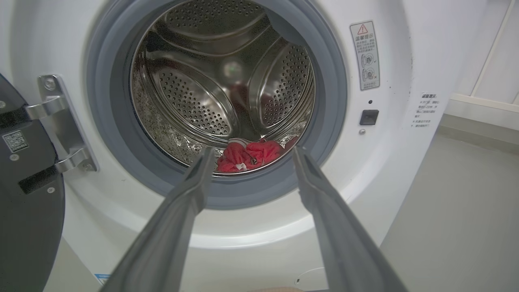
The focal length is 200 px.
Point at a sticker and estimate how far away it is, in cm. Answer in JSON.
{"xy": [365, 55], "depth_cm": 24.0}
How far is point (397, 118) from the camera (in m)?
0.269
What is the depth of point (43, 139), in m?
0.233
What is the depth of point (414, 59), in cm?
22.5
